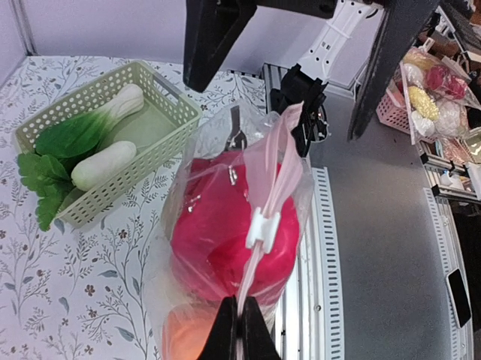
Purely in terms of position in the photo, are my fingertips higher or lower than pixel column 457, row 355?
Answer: Higher.
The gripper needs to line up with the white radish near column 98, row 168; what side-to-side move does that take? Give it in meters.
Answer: Left by 0.213 m.
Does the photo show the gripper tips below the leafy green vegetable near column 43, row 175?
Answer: Yes.
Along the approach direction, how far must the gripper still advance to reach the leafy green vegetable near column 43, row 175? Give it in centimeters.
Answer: ~19.7 cm.
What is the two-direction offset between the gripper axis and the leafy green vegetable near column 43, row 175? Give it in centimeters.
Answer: Left by 27.2 cm, down by 3.6 cm.
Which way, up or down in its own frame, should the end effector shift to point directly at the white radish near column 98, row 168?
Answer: Down.
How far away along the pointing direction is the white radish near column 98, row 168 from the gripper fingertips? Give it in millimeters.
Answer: ~256 mm.
